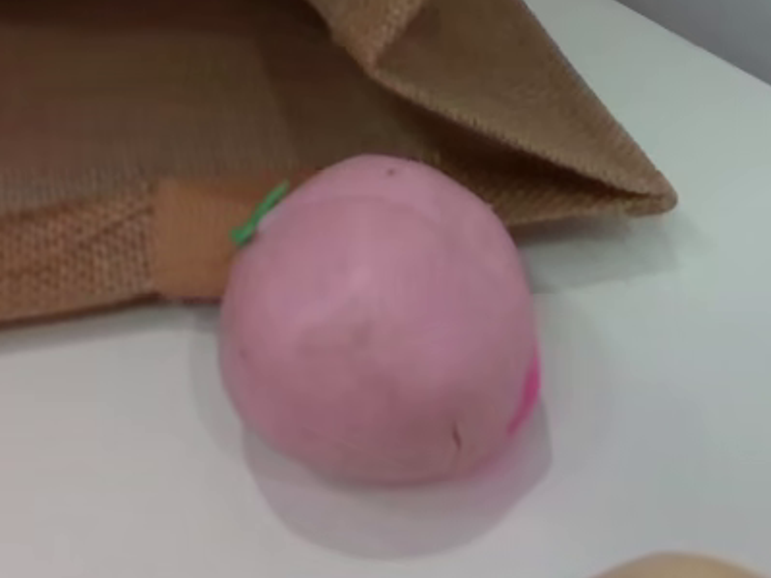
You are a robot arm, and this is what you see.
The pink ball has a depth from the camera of 21 centimeters.
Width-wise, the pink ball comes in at 6 centimeters.
